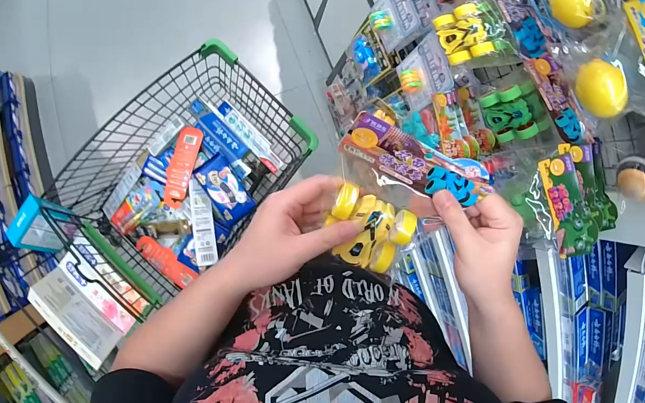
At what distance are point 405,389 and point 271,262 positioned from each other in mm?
165

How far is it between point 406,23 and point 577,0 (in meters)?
0.327

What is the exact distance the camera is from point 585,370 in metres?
0.532

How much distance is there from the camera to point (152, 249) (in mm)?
944

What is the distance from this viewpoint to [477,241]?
271 mm

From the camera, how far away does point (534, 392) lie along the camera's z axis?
0.293 m

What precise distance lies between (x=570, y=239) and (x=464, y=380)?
0.229 m

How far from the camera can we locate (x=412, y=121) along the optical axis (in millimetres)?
591

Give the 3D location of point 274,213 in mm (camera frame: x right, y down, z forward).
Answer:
(-45, 10, 306)

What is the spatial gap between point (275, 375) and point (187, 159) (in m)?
0.765

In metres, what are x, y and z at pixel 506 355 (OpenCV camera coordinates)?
(0.196, 0.166, 0.291)

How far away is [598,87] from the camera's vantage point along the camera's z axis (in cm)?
21.6

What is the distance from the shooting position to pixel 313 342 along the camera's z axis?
31.1 centimetres

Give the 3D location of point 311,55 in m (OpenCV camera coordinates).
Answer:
(-0.066, -0.685, 1.462)

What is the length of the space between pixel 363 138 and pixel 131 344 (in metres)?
0.322

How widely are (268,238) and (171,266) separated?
31.97 inches

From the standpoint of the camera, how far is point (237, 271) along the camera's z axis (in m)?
0.299

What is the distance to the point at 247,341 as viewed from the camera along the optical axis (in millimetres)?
306
